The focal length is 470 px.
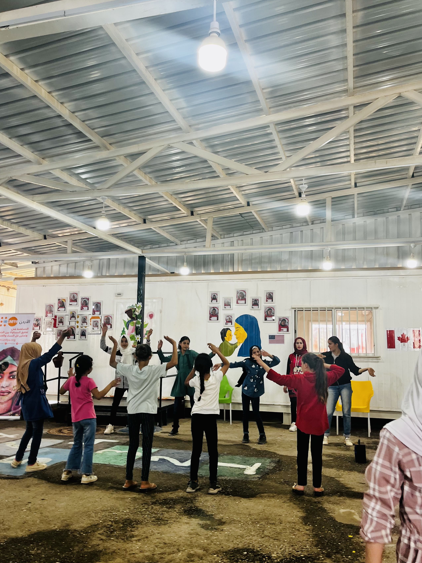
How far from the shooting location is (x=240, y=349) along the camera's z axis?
10754mm

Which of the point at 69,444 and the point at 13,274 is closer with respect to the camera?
the point at 69,444

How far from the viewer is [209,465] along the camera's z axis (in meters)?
4.98

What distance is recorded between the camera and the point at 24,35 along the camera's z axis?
327 cm

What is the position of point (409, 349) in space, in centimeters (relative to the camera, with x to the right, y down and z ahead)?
(408, 140, 980)

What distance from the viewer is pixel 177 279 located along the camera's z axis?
1145 cm

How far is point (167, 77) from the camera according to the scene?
5146 mm

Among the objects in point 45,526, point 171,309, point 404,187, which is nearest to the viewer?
point 45,526

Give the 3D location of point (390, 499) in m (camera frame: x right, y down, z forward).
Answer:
(0.56, 0.68, 1.48)

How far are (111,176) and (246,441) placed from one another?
15.8ft

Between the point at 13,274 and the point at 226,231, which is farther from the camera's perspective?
the point at 13,274

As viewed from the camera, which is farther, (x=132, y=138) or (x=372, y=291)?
(x=372, y=291)

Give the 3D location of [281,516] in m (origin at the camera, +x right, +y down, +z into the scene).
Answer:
(0.64, 2.13, 4.28)

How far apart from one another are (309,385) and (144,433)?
1.77m

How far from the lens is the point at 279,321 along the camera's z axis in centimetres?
1062

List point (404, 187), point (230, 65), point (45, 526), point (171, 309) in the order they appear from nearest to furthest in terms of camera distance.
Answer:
point (45, 526), point (230, 65), point (404, 187), point (171, 309)

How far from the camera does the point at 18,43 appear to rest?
14.3 ft

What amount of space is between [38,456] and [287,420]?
553 cm

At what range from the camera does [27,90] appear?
5088mm

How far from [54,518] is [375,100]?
595 cm

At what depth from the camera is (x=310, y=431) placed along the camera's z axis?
472 cm

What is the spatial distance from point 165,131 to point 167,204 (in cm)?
307

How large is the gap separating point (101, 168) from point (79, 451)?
4.25 metres
